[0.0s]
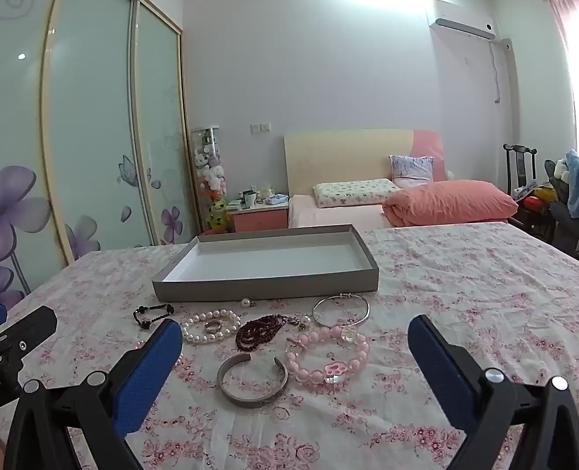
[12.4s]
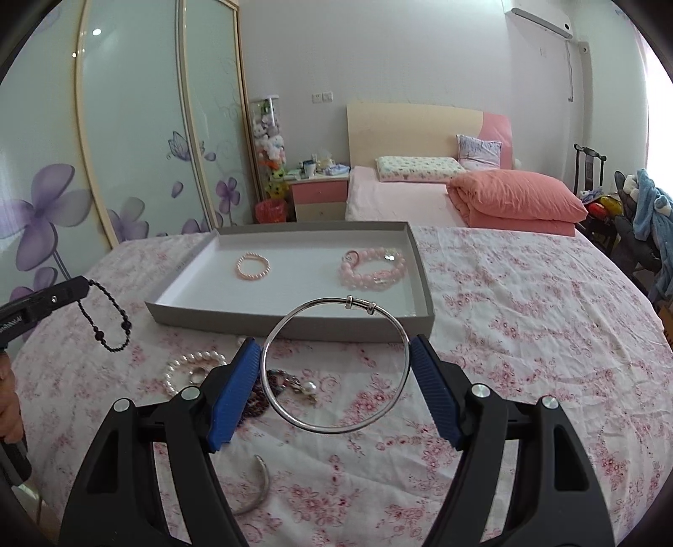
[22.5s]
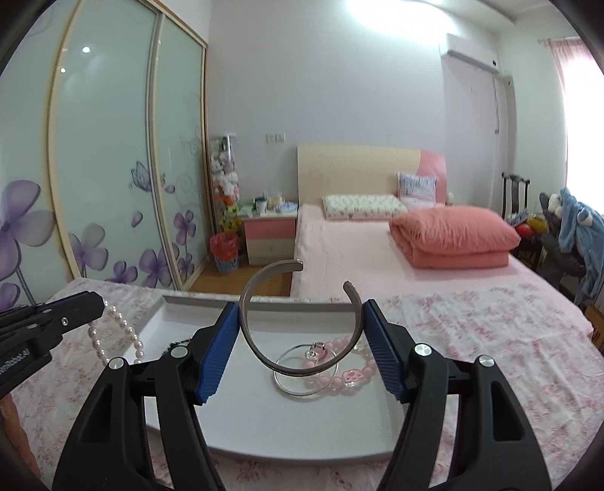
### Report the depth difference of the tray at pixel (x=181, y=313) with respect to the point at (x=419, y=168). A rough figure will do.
about -1627 millimetres

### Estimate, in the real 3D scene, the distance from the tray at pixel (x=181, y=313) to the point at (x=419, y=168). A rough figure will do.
about 2255 millimetres

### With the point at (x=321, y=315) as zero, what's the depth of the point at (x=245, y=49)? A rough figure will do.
about 1315 millimetres

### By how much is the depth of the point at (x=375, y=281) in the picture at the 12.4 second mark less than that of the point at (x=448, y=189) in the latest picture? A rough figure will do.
1764 millimetres

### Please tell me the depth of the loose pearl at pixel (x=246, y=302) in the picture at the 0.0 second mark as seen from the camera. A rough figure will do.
about 346 millimetres

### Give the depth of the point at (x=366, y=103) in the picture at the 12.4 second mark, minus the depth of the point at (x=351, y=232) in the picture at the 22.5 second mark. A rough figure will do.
260 millimetres

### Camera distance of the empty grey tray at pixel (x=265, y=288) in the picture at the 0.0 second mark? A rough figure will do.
about 353 millimetres

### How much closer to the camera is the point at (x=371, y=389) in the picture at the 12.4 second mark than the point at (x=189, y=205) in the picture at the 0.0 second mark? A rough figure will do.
2111 millimetres

